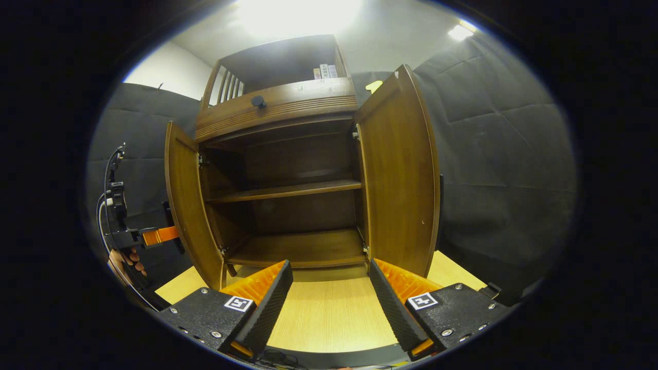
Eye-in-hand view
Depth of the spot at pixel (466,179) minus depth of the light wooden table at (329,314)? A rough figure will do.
29 cm
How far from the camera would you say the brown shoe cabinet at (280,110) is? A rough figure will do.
40 cm
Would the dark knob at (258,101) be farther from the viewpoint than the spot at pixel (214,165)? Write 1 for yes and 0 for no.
0
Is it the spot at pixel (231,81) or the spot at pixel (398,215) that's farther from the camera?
The spot at pixel (231,81)
